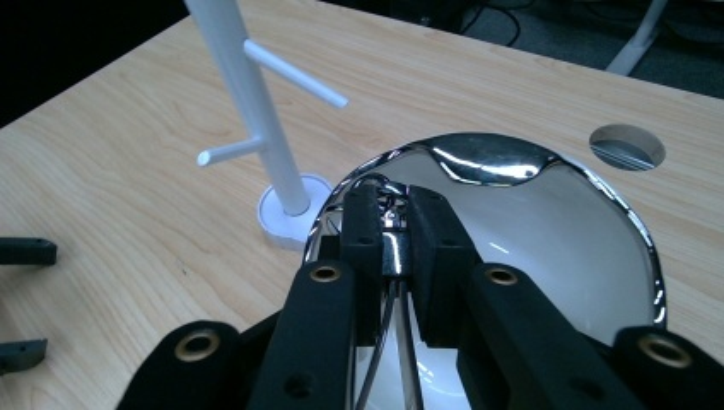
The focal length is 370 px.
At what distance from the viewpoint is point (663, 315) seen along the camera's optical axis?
4.75 inches

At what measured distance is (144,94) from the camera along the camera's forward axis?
1.360ft

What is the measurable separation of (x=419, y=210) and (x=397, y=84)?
0.950ft

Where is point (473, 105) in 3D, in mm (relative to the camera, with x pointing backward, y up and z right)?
(-327, 88, 99)

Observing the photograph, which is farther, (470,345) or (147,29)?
(147,29)

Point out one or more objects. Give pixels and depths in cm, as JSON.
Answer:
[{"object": "white stand", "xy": [246, 110], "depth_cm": 19.3}, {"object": "shiny metal bowl", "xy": [530, 231], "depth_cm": 17.9}]

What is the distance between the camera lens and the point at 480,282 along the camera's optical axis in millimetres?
71

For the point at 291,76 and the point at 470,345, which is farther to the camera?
the point at 291,76

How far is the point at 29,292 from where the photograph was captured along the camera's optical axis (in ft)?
0.91

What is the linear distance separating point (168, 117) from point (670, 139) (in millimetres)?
445

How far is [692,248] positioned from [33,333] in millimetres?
433

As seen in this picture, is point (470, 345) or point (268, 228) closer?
point (470, 345)

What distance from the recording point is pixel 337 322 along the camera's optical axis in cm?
6.0

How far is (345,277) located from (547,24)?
1742 mm

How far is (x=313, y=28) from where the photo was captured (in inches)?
17.63

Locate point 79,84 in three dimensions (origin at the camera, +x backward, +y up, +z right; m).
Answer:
(-0.449, 0.147, -0.344)

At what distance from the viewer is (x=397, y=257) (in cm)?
9.7

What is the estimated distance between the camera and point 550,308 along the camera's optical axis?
63mm
